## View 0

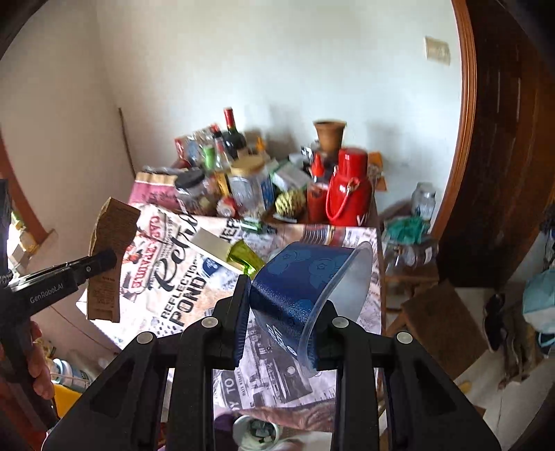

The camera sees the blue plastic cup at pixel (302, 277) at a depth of 98 mm.
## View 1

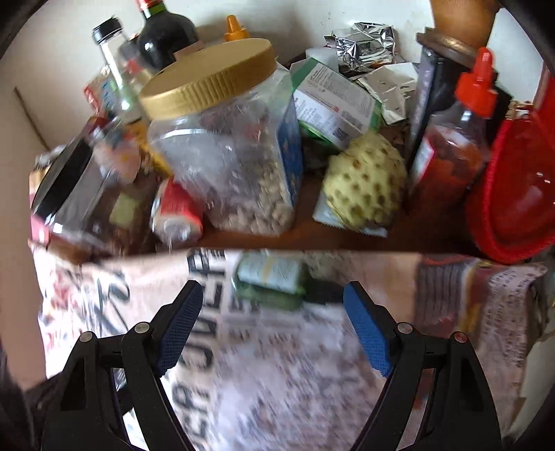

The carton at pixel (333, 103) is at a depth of 184 mm.
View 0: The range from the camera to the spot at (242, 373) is 288 mm.
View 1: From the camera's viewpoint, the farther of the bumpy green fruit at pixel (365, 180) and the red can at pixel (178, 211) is the red can.
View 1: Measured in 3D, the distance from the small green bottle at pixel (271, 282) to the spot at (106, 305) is 222 mm.
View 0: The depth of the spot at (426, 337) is 479 mm.
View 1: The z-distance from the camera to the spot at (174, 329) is 78 mm.
